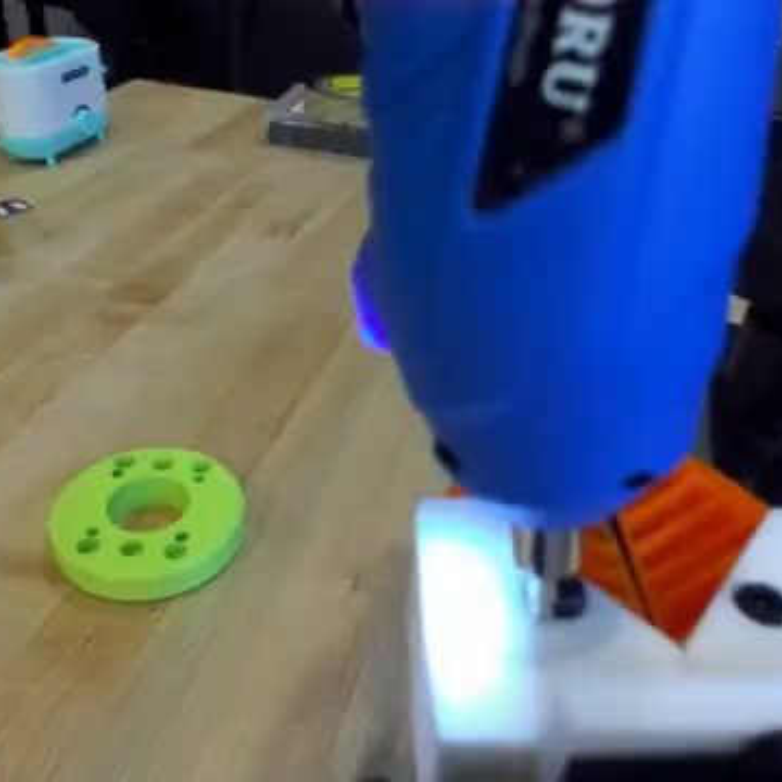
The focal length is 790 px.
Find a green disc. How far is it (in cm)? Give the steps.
Position in the image: (122, 563)
Edge pixels: (51, 525), (242, 525)
Apparent span = 242 − 51 = 191 px
Physical span ≈ 8.6 cm
Distance = focal length × physical span / apparent span = 790 × 8.6 / 191 = 35.6 cm
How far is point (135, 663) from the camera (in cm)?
32.7
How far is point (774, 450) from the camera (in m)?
0.447
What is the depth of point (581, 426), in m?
0.088
